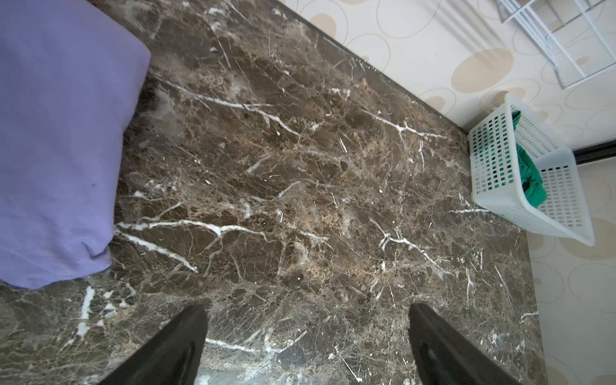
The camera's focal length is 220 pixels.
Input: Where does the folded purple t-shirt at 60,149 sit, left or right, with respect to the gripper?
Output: left
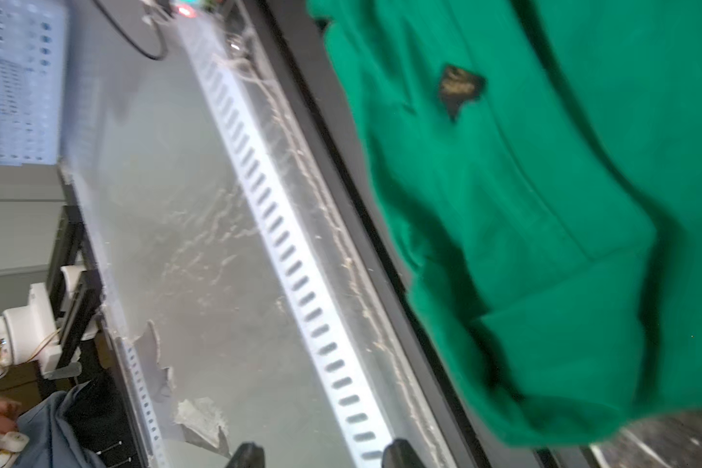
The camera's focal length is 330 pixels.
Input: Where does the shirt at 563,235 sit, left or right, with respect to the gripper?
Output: right
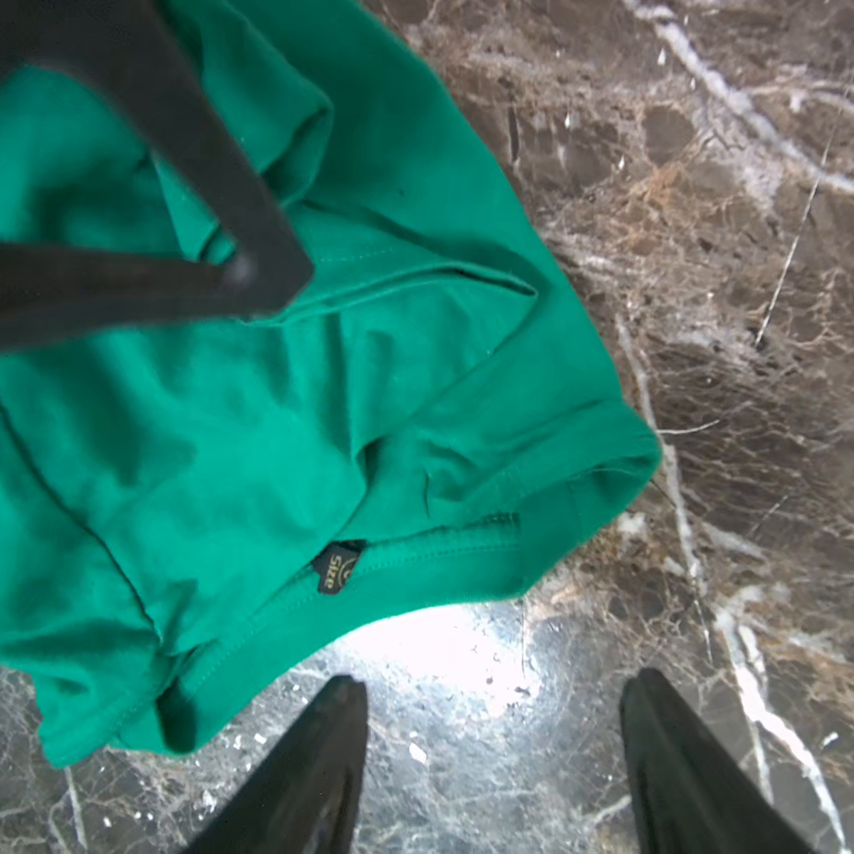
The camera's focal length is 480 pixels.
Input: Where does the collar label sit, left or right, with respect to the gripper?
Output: left
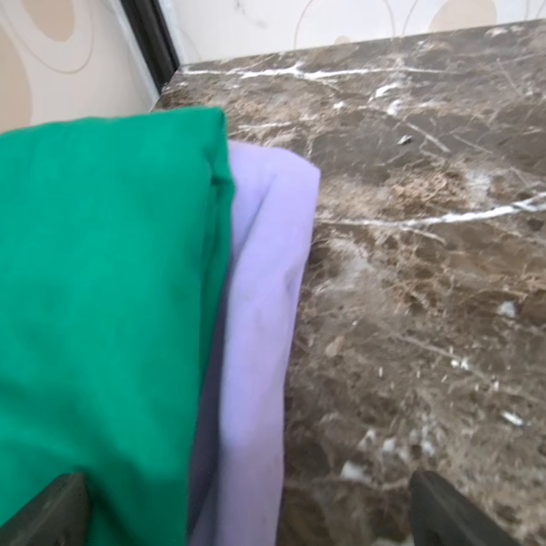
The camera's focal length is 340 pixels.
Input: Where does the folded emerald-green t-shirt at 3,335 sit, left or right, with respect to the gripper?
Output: left
